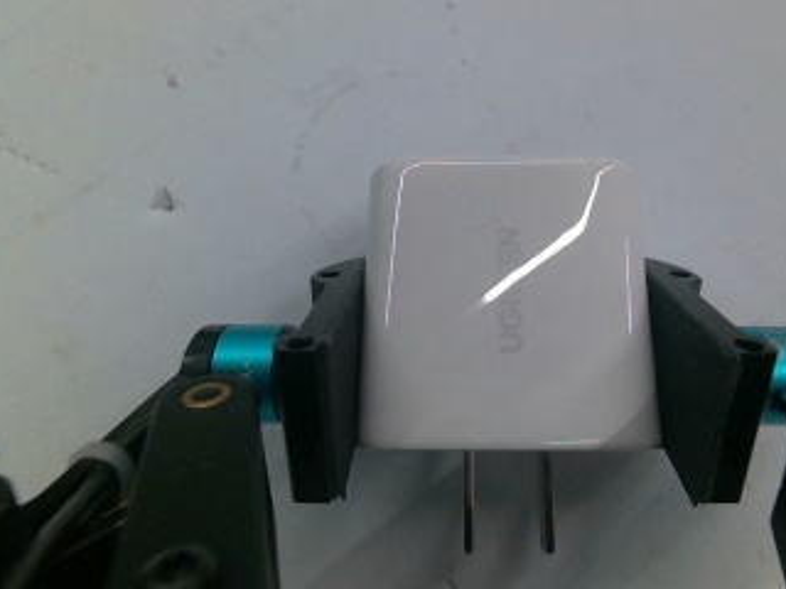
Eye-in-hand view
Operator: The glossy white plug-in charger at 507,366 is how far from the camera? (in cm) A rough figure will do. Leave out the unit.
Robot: 7
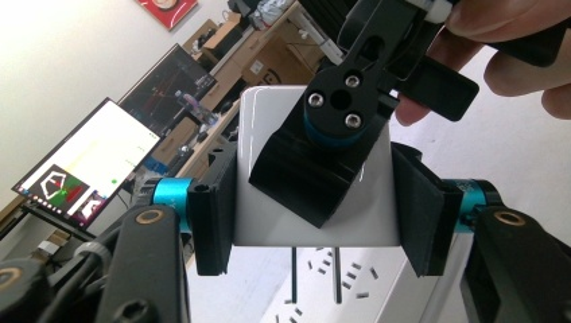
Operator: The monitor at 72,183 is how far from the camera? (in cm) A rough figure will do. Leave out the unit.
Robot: 144
